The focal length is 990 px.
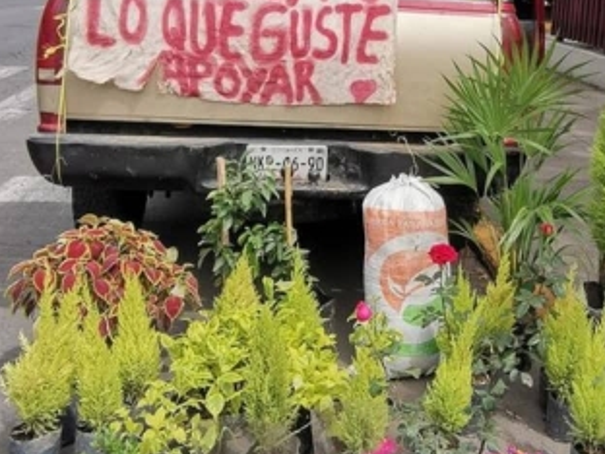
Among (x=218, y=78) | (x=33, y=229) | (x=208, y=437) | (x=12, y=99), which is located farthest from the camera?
(x=12, y=99)

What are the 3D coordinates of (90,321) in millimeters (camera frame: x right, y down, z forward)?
(-700, 311, 3355)

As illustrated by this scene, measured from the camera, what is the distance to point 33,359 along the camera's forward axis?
3.27 m

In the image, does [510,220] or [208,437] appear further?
[510,220]

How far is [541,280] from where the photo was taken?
3.82m

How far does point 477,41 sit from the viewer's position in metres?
4.42

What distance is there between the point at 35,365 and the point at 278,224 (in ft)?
4.42

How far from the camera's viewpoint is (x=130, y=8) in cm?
441

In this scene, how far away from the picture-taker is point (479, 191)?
442cm

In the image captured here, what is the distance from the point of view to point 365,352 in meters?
3.17

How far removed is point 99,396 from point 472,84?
6.67ft

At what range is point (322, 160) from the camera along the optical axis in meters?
4.47

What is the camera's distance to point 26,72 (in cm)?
1453

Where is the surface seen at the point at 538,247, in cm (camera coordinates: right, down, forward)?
(95, 8, 394)

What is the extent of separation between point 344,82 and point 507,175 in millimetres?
856

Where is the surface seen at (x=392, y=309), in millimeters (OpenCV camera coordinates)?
(366, 334, 3989)

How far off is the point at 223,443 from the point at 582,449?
1.15 metres

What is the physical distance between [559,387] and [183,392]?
1.34 metres

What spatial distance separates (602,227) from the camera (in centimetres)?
410

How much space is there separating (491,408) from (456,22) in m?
2.03

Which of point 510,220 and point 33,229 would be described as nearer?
point 510,220

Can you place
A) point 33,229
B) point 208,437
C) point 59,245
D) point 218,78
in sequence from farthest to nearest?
point 33,229
point 218,78
point 59,245
point 208,437

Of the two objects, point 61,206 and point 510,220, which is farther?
point 61,206
